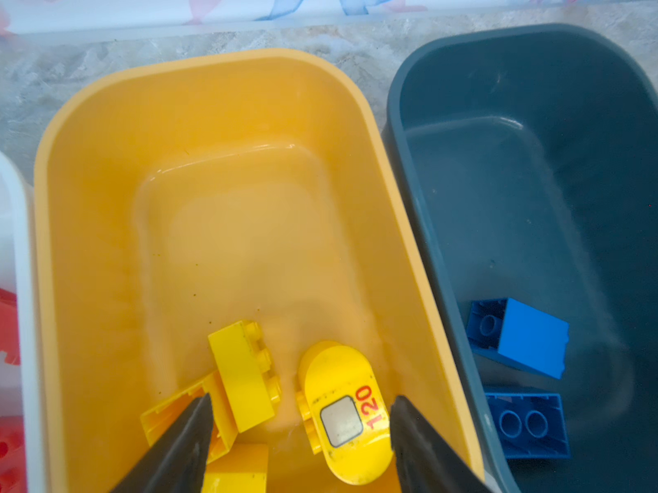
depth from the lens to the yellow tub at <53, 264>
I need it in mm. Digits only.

106

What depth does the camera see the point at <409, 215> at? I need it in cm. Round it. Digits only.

14

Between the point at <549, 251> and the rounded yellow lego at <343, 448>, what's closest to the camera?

rounded yellow lego at <343, 448>

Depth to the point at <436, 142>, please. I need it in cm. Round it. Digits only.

23

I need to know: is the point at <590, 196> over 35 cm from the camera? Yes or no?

no

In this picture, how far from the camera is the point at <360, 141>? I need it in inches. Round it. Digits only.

6

